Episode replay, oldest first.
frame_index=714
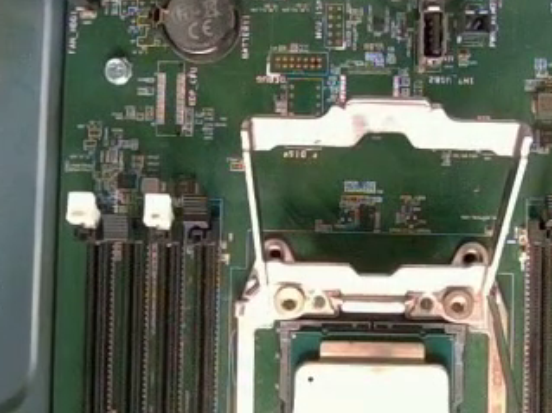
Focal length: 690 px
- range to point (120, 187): 200 millimeters
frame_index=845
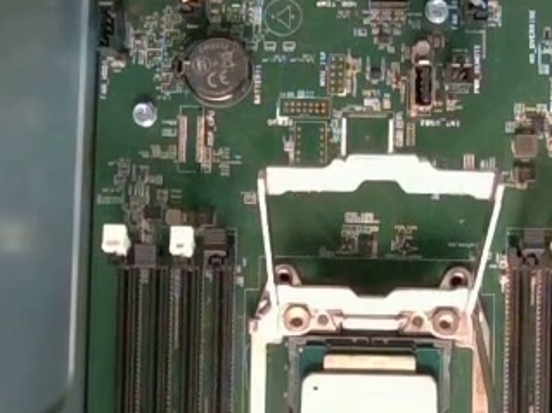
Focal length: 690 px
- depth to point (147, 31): 227 millimeters
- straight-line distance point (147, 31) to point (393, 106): 84 millimeters
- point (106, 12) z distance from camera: 220 millimeters
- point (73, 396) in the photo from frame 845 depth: 221 millimeters
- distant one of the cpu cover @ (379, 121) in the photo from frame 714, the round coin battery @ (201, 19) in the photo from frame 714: the round coin battery
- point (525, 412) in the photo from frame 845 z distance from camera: 211 millimeters
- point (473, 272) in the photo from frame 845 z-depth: 209 millimeters
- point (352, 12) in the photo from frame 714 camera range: 194 millimeters
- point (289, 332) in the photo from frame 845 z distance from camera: 214 millimeters
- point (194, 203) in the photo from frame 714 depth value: 185 millimeters
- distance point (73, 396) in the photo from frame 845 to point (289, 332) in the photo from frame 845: 71 millimeters
